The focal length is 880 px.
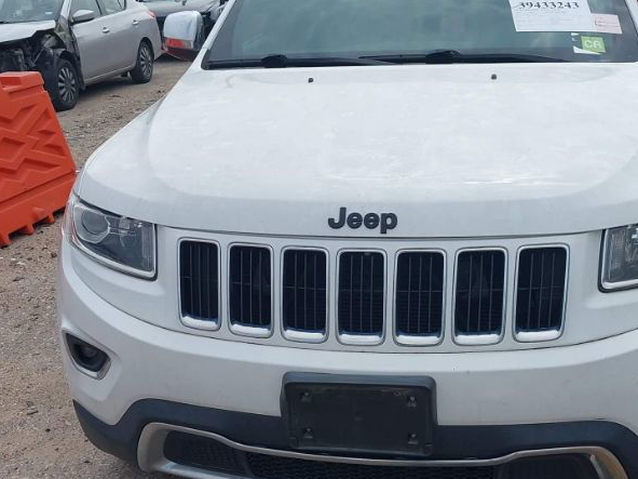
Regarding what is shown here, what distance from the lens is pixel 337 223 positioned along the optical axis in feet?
7.12

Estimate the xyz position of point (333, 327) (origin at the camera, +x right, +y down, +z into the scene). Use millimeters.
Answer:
(35, 215, 2179)

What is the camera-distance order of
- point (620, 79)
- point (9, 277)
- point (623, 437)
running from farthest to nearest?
1. point (9, 277)
2. point (620, 79)
3. point (623, 437)

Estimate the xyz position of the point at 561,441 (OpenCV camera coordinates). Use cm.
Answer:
(58, 48, 211)

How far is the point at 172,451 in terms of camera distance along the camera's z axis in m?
2.47

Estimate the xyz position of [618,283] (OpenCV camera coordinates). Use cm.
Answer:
(73, 11, 213)

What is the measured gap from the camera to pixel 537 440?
2.11 metres

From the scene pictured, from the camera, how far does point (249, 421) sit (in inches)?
88.2

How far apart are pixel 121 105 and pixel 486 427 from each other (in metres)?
10.00

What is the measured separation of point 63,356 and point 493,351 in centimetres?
128

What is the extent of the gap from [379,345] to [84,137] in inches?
304

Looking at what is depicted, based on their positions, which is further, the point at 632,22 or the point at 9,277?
the point at 9,277

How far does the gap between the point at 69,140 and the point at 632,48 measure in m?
7.00

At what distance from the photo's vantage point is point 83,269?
8.32 ft

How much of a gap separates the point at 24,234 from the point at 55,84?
17.6 feet

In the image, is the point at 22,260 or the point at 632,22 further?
the point at 22,260

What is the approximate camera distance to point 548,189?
2.16 meters

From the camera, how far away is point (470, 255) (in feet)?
6.98

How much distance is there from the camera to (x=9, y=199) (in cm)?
578

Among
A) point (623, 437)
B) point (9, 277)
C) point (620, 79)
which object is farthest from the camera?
point (9, 277)

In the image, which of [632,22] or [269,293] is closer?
[269,293]

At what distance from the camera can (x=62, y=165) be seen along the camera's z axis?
6.37m

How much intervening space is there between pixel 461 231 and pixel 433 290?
16cm
